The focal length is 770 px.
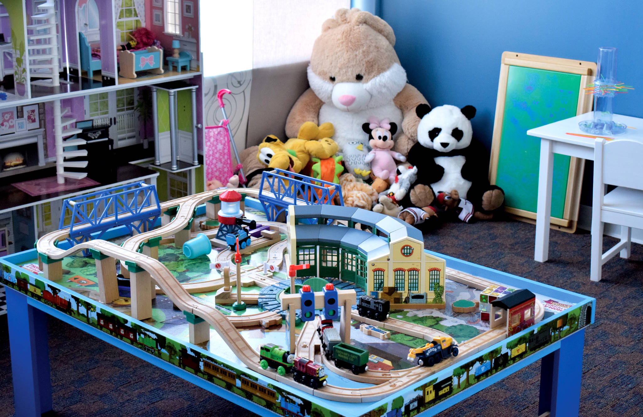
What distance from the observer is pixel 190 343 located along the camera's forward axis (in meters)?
1.85

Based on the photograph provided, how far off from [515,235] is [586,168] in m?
0.53

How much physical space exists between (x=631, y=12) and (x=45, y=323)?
3150 mm

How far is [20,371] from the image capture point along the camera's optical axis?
2338 mm

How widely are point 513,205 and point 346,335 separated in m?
2.82

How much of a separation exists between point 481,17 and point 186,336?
10.5 feet

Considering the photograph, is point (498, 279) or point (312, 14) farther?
point (312, 14)

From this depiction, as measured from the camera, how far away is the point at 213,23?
4.15m

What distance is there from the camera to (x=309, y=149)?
4.33 metres

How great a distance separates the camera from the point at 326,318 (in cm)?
187

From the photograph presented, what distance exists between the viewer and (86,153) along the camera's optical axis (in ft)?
11.6

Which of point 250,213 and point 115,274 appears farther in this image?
point 250,213

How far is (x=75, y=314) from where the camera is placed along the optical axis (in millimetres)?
2084

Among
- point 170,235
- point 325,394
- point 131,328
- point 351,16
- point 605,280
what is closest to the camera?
point 325,394

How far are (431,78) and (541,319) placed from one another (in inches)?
118

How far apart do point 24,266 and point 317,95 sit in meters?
2.62

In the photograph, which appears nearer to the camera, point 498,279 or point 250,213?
point 498,279

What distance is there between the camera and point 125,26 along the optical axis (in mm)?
3764

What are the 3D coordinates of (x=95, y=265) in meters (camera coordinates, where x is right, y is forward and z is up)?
(-0.69, 2.34, -0.17)

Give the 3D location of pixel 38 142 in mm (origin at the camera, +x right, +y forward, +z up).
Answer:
(-1316, 3574, 308)

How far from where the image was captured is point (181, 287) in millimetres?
1943

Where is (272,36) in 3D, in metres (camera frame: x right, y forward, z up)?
(-0.29, 4.47, 1.00)

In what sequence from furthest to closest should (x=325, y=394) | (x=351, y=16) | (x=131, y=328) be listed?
(x=351, y=16)
(x=131, y=328)
(x=325, y=394)
